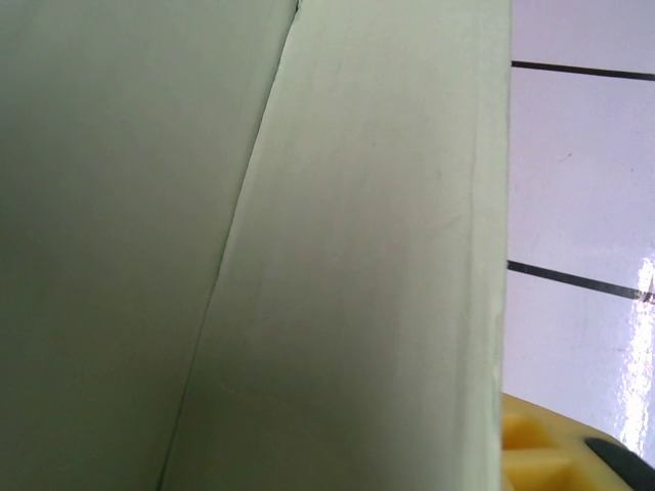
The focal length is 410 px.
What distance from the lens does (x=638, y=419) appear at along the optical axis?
0.129m

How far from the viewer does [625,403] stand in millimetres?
131

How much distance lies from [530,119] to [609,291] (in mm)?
79

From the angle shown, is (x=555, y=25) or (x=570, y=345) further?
(x=555, y=25)

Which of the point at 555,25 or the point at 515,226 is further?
the point at 555,25

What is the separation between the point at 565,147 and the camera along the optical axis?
168 millimetres

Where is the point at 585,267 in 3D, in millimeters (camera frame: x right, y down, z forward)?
(97, 7, 149)

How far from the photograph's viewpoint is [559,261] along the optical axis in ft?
0.497

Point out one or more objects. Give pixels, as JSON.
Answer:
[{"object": "box", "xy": [338, 256]}]

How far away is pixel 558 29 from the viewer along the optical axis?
190mm

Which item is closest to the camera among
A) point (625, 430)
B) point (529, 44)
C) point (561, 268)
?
point (625, 430)

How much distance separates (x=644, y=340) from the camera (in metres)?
0.137

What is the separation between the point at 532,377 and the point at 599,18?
0.170 metres

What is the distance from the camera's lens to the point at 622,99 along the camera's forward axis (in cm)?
17.1

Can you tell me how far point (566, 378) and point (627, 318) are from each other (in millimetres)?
31

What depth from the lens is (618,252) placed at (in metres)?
0.149

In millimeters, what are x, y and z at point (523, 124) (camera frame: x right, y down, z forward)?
(86, -54, 176)

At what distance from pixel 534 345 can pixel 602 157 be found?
0.084 m
